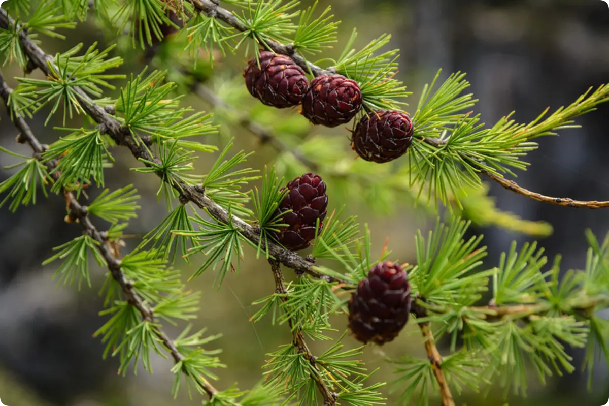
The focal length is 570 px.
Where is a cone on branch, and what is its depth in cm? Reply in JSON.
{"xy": [380, 304], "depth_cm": 18.6}
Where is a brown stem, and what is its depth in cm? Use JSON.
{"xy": [301, 341], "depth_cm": 23.0}
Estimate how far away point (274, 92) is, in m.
0.23
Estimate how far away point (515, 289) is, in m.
0.20
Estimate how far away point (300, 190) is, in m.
0.22
